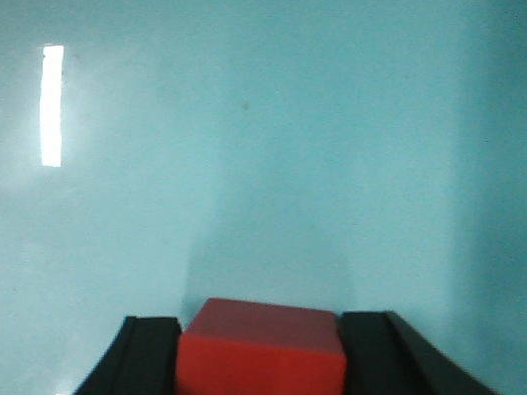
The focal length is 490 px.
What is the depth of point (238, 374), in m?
0.10
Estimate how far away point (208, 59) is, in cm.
14.7
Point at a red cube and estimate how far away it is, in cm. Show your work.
Pixel: (260, 390)
Endpoints: (176, 383), (343, 387)
Span in the image = √((343 − 176)² + (387 − 383)²) = 167 px
True span ≈ 3.3 cm
Depth = focal length × true span / span in the image = 490 × 3.3 / 167 = 9.7 cm
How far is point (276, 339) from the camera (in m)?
0.10
